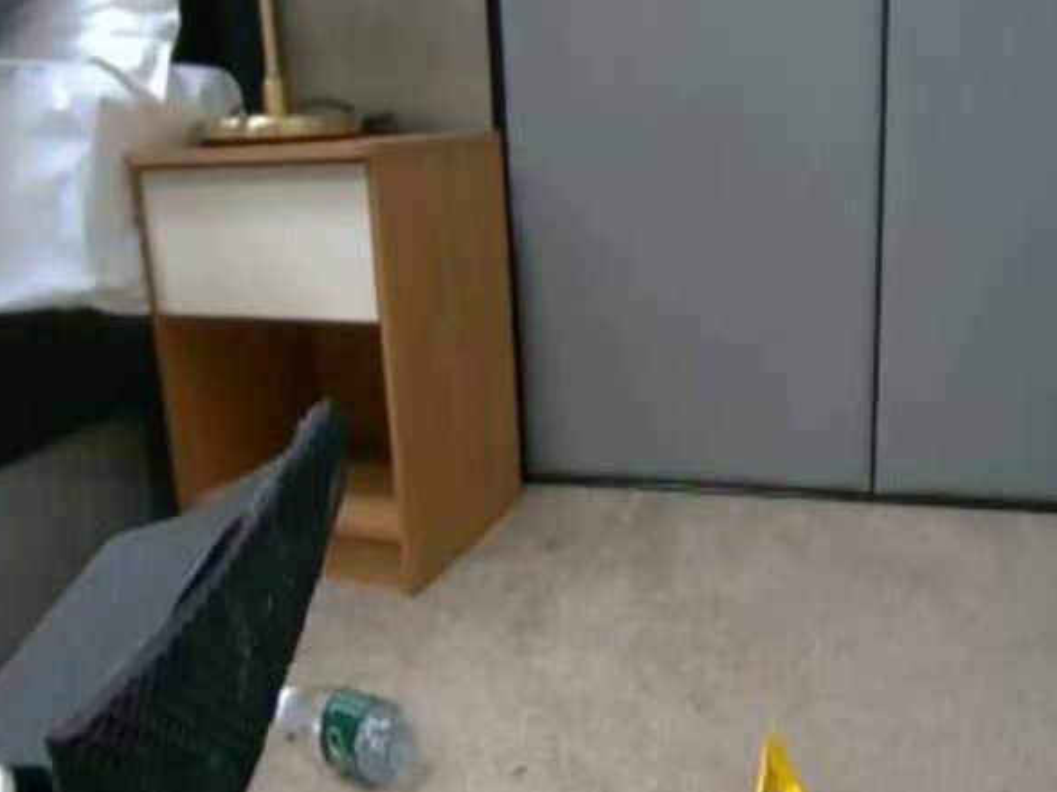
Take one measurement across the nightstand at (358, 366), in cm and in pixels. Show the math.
Actual span ≈ 46.5 cm
Edges: (162, 378), (513, 357)
Span in the image = sqrt((513 - 162)^2 + (378 - 357)^2) = 352 px
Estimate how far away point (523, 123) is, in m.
1.28
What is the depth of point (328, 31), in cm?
129.2
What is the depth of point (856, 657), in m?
0.97
